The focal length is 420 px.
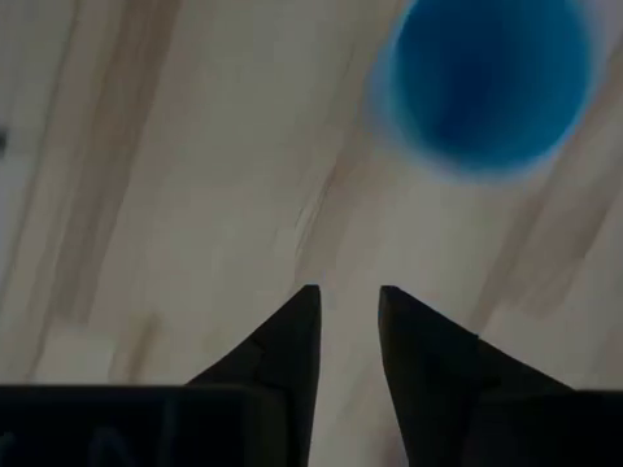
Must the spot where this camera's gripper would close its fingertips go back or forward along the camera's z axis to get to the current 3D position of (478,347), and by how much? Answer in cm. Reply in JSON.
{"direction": "back", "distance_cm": 3.8}

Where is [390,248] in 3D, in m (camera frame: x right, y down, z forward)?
(0.051, 0.010, 0.270)

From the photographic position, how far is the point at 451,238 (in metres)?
0.27

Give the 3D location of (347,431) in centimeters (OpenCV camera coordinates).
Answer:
(2.6, 14.3, 30.0)

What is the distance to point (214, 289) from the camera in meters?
0.27

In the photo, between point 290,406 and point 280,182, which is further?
point 280,182

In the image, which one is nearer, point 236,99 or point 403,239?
point 236,99

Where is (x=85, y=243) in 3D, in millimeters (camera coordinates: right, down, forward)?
(-136, 6, 254)

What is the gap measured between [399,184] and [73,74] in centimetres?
19.6

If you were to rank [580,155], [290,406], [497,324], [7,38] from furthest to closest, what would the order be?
[497,324], [580,155], [7,38], [290,406]

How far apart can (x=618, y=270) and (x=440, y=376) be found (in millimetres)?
294

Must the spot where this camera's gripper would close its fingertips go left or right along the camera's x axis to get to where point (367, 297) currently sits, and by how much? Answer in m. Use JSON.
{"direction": "right", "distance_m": 0.025}

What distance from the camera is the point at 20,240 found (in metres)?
0.25

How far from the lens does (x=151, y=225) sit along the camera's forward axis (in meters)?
0.25

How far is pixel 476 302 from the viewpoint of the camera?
28.4cm

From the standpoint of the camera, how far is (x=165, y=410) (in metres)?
0.03

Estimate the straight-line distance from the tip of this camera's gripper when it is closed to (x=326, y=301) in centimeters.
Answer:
16.8

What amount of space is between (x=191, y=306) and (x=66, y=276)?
0.251 ft

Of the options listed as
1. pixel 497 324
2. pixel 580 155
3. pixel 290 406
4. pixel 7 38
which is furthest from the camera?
pixel 497 324

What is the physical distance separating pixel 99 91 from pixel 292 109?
0.11 m

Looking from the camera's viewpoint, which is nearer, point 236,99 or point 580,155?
point 236,99

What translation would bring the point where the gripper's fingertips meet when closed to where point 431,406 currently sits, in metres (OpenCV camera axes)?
(0.009, 0.009, -0.038)

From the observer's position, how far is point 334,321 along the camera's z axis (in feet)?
0.91

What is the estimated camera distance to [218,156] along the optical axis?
248mm

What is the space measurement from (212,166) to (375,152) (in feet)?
0.32

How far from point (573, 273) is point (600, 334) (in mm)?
56

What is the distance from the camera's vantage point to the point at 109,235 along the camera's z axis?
0.25 m
